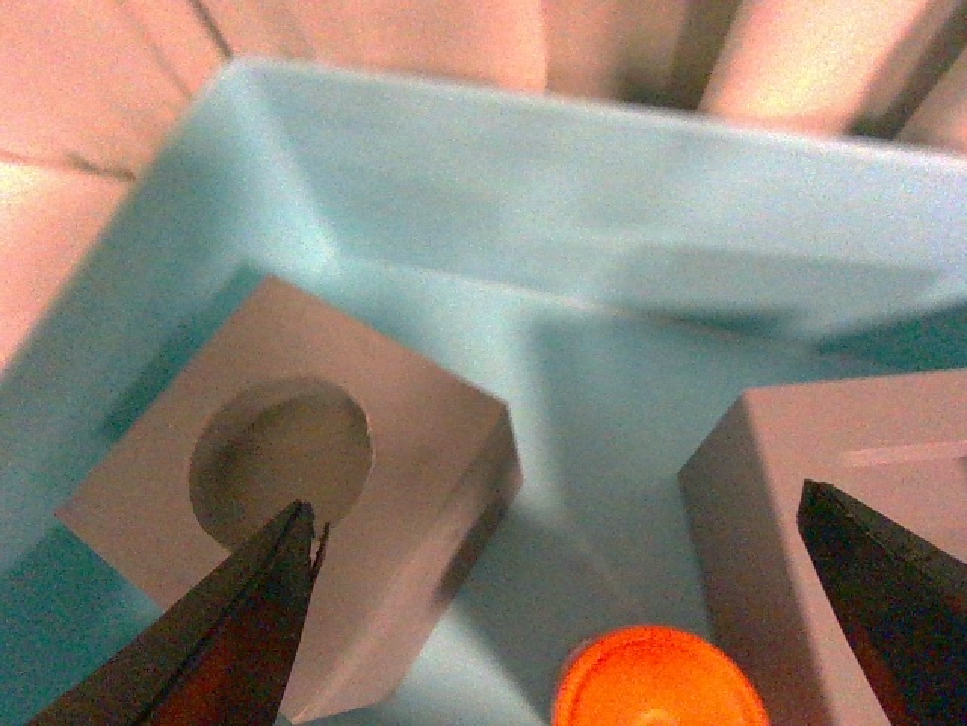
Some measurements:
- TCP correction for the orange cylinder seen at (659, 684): right: 3.3 centimetres / down: 6.3 centimetres
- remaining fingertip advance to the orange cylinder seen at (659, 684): 0.8 centimetres
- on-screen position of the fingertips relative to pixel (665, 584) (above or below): above
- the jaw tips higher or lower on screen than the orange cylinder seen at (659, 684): higher
